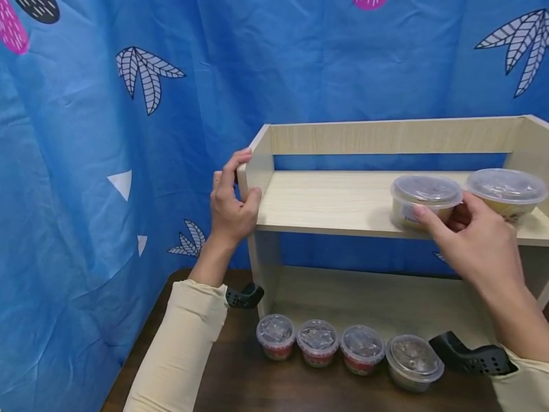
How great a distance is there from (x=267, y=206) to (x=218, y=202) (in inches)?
4.60

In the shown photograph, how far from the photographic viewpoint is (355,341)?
55.1 cm

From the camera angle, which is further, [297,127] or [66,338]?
[297,127]

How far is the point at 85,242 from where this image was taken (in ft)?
1.389

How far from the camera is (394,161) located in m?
0.610

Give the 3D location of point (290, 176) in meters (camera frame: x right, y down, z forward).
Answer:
(0.030, -0.061, 0.602)

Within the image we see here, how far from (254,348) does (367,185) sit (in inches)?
15.60

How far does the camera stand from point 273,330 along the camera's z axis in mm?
573

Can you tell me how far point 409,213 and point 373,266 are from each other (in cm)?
35.6

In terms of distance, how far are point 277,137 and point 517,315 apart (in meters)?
0.422

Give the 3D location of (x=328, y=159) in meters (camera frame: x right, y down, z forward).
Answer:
(0.102, -0.098, 0.614)

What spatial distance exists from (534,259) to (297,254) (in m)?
0.428

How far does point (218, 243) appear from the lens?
0.420 metres

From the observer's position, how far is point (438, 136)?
539 millimetres

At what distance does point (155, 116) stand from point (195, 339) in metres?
0.448

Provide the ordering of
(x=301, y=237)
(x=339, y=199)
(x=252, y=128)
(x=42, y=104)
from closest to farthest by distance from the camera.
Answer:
(x=42, y=104) → (x=339, y=199) → (x=252, y=128) → (x=301, y=237)

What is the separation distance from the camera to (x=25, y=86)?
1.118ft

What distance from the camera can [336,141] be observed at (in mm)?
568

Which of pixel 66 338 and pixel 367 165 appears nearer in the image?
pixel 66 338

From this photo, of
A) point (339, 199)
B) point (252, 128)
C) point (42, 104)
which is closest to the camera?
point (42, 104)

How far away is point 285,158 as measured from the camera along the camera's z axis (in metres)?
0.621

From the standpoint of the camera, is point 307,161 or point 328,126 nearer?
point 328,126

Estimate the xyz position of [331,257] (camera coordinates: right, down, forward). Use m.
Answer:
(0.131, 0.133, 0.756)
